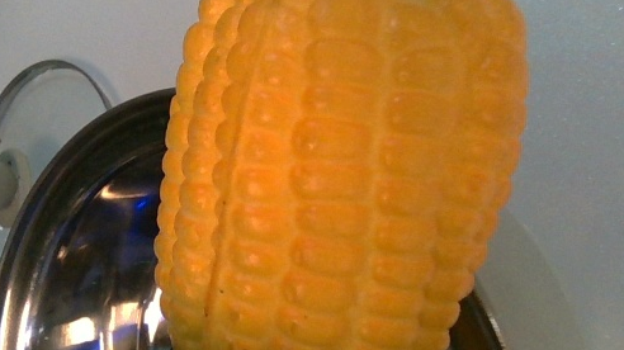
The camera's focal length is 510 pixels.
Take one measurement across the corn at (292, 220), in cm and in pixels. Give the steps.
Real size: about 4.6 cm
Endpoints: (161, 201), (487, 249)
Apparent size = sqrt((487 - 161)^2 + (249 - 201)^2) = 330 px
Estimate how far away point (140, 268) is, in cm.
27.0
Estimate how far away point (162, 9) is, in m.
0.384
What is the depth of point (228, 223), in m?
0.065
